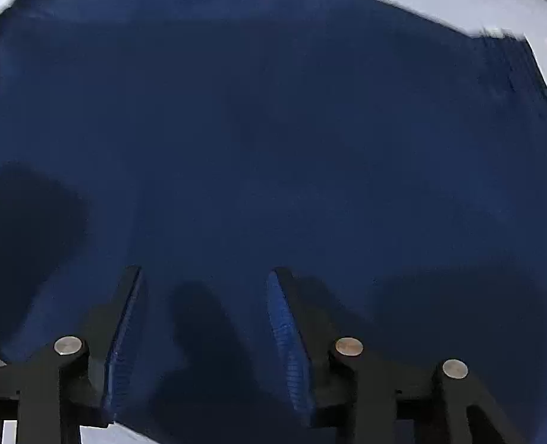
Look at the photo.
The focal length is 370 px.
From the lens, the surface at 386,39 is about 22.5 cm away.
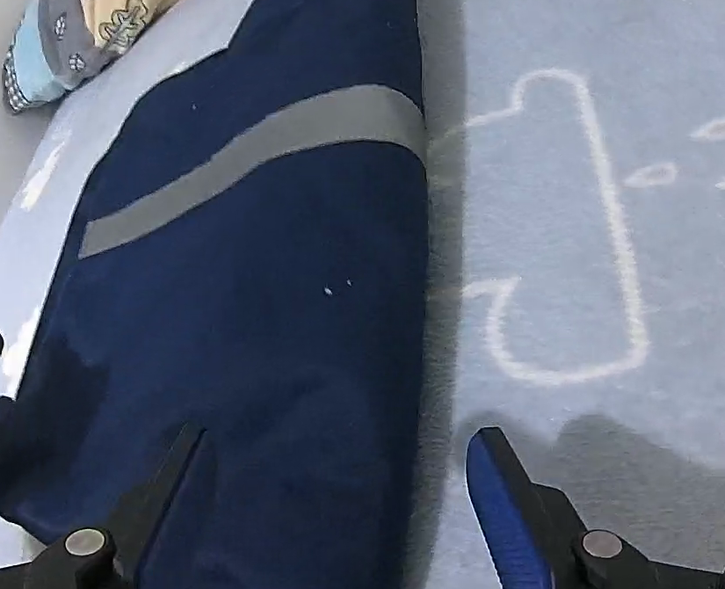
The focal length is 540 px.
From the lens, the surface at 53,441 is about 24.2 cm away.
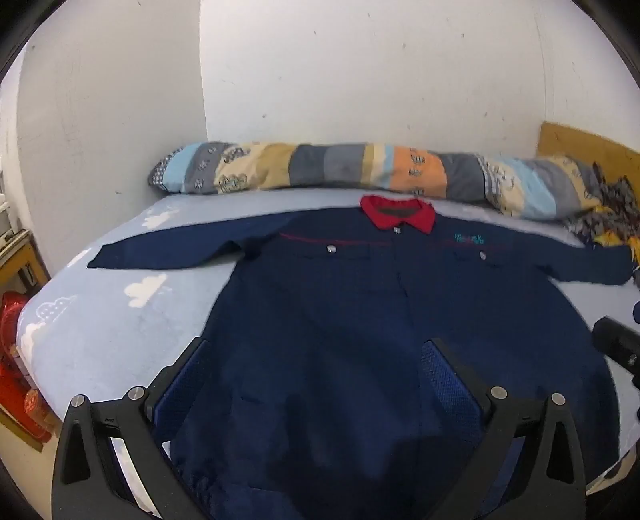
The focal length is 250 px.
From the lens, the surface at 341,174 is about 68.8 cm away.
